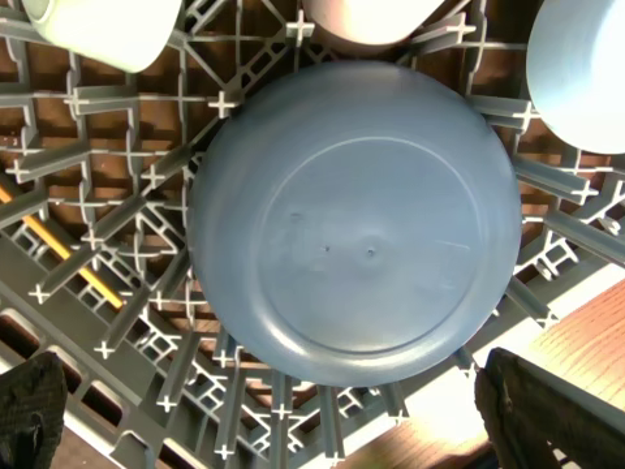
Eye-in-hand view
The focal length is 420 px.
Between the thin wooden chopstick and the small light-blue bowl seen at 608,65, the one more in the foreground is the small light-blue bowl.
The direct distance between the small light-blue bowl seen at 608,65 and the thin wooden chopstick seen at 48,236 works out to 35.5 centimeters.
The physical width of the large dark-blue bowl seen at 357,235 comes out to 17.8 centimeters.
